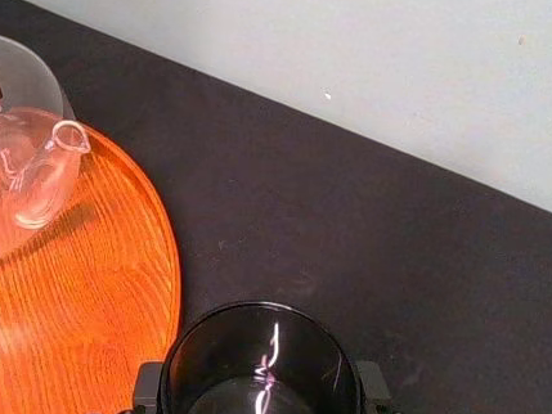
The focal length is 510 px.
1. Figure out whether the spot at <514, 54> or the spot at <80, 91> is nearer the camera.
the spot at <514, 54>
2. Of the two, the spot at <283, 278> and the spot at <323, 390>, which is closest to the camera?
the spot at <323, 390>
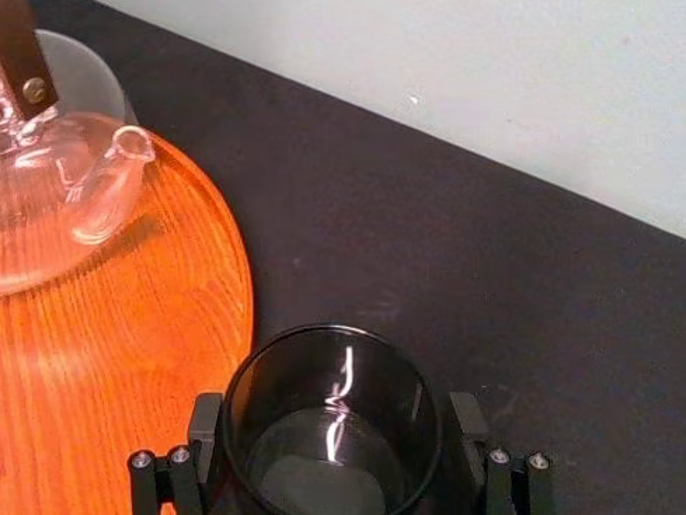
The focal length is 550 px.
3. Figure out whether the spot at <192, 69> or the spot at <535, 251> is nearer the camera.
the spot at <535, 251>
